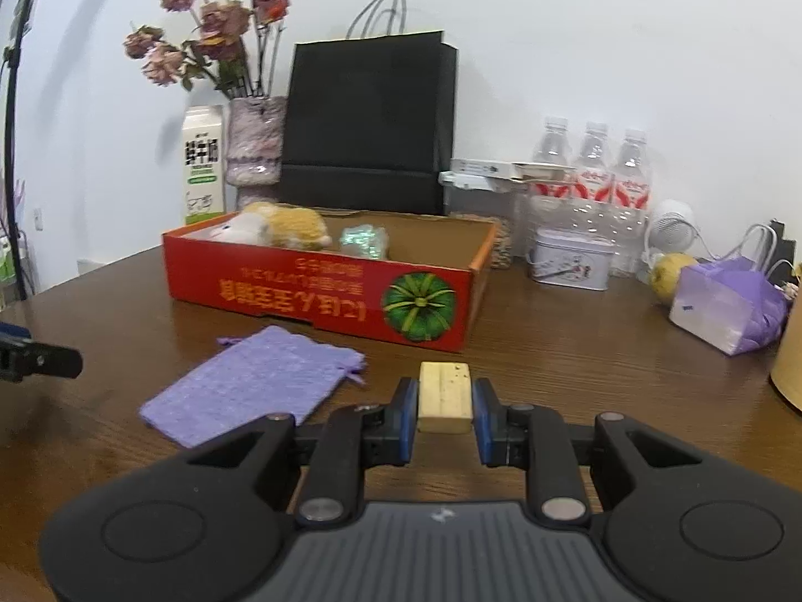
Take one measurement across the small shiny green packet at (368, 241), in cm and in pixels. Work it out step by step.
Physical size ≈ 6.1 cm
Edge pixels: (339, 239), (388, 243)
Size in the image = √((388 - 339)² + (243 - 239)²) = 49 px
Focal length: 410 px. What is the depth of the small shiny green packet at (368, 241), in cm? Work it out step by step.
Depth = focal length × physical size / size in the image = 410 × 6.1 / 49 = 51.0 cm
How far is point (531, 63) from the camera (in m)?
0.563
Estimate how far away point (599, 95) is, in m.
0.555
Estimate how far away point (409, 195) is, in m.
0.552
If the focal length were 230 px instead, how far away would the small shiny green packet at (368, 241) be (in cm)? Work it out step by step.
Depth = focal length × physical size / size in the image = 230 × 6.1 / 49 = 28.6 cm
